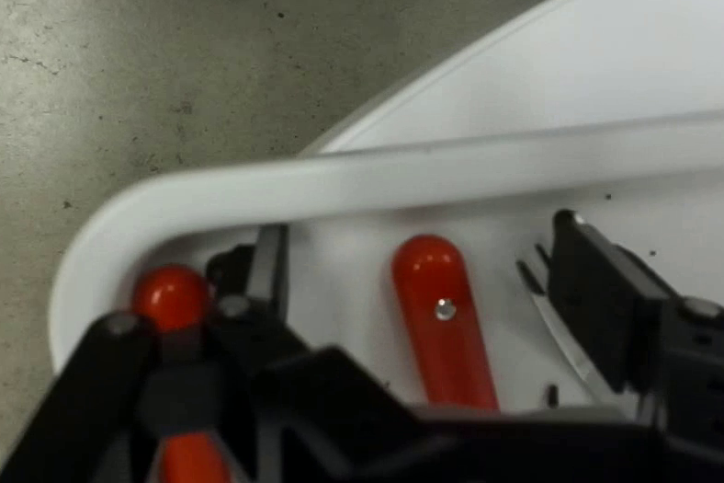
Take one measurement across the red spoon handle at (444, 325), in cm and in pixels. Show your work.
Real size: about 1.6 cm
Edges: (408, 334), (476, 318)
Size in pixels = sqrt((476 - 408)^2 + (334 - 318)^2) = 70 px
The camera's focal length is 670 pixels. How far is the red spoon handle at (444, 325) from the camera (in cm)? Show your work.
Distance from the camera = focal length * real size / size in pixels = 670 * 1.6 / 70 = 15.3 cm
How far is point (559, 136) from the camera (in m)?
0.14
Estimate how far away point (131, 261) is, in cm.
13.1
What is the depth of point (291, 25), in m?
0.88
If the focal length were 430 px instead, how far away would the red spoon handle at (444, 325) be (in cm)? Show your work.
Distance from the camera = focal length * real size / size in pixels = 430 * 1.6 / 70 = 9.8 cm
